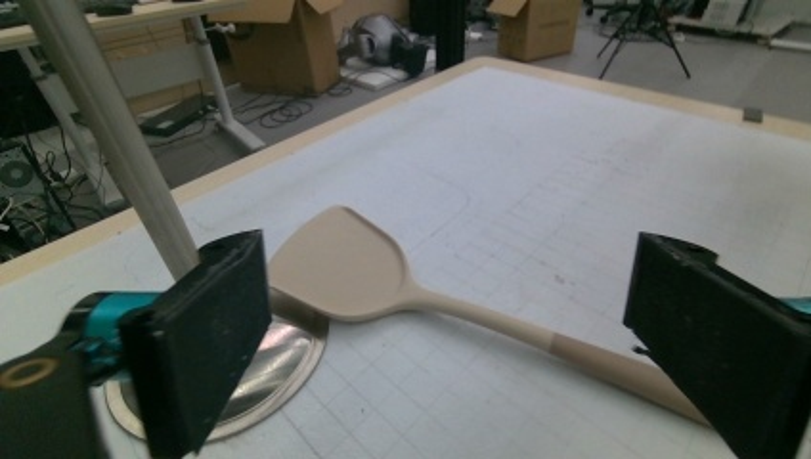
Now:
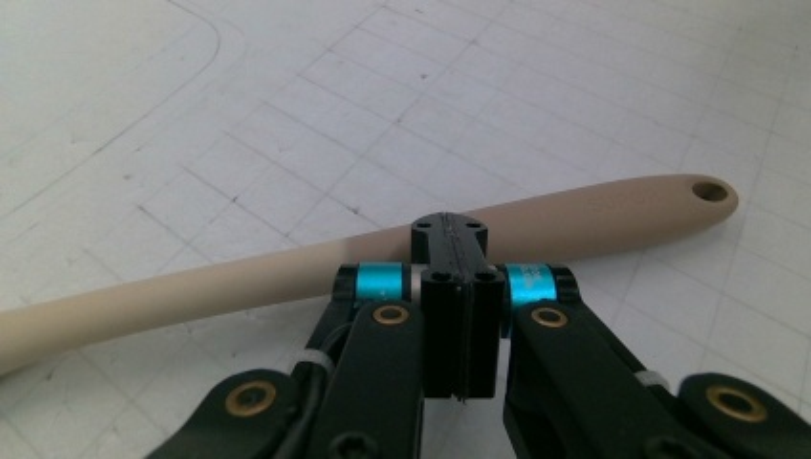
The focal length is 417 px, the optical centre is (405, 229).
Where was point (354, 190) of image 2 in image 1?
[541, 255]
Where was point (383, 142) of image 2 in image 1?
[549, 239]
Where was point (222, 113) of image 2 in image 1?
[478, 224]
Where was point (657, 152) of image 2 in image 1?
hidden
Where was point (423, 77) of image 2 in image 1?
[563, 216]
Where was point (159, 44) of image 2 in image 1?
[443, 196]
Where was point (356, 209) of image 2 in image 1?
[543, 261]
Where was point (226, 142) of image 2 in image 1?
[483, 235]
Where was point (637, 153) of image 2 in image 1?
hidden
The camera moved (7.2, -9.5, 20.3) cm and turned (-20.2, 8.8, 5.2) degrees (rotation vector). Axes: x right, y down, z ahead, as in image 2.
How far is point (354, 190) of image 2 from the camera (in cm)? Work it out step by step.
In image 1: (541, 255)
Lens distortion: small
Corrected for the turn = (541, 255) rotated by (20.2, -8.8, -5.2) degrees = (472, 96)
Shift in x = 472 − 354 = 118 px
Pixels from centre = 472 − 405 = 67 px
Depth = (focal length × move right − pixels from centre × move ahead) / shift = (417 × 7.2 − 67 × 20.3) / 118 = (3002.4 − 1360.1) / 118 = 1642.3 / 118 = 13.9 cm
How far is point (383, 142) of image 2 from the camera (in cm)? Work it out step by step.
In image 1: (549, 239)
Lens distortion: small
Corrected for the turn = (549, 239) rotated by (20.2, -8.8, -5.2) degrees = (480, 79)
Shift in x = 480 − 383 = 97 px
Pixels from centre = 480 − 405 = 75 px
Depth = (focal length × move right − pixels from centre × move ahead) / shift = (417 × 7.2 − 75 × 20.3) / 97 = (3002.4 − 1522.5) / 97 = 1479.9 / 97 = 15.3 cm
